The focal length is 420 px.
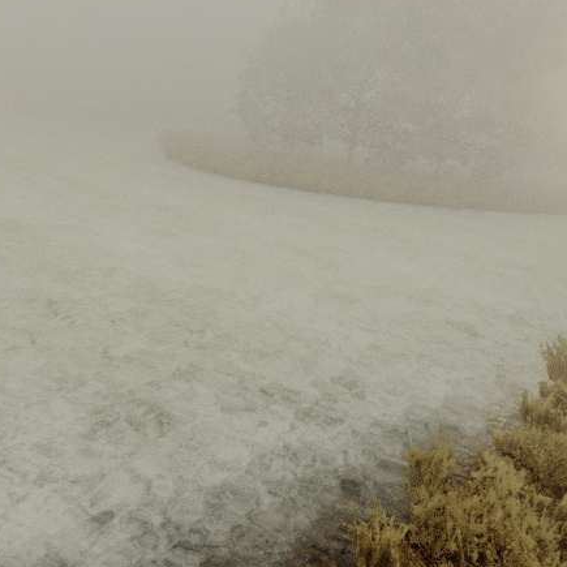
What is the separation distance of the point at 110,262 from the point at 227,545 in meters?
7.19

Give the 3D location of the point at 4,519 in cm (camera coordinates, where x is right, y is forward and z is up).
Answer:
(-228, 318, -193)

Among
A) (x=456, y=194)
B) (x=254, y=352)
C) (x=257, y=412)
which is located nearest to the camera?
(x=257, y=412)

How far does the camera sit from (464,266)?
529 inches

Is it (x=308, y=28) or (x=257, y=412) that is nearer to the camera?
(x=257, y=412)

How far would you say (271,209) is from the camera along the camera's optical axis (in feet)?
55.2

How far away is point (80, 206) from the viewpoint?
508 inches

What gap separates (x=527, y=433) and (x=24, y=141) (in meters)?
32.2

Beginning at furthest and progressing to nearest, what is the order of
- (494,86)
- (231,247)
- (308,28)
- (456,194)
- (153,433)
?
(308,28)
(494,86)
(456,194)
(231,247)
(153,433)

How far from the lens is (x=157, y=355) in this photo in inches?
235

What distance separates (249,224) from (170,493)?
1112 centimetres

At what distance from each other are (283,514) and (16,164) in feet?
66.2

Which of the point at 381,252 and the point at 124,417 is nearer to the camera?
the point at 124,417

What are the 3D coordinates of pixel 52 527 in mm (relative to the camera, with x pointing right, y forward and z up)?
(-1871, 3203, -1974)

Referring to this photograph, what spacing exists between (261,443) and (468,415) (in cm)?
282

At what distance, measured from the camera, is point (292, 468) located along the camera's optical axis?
4.25m

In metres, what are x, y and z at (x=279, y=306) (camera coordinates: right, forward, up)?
(-0.12, 8.39, -0.47)

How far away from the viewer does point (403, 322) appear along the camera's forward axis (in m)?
8.56

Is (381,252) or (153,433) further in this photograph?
(381,252)

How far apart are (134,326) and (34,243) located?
472 centimetres

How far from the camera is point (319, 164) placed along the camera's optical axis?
3140cm

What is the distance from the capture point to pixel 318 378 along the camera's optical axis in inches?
238
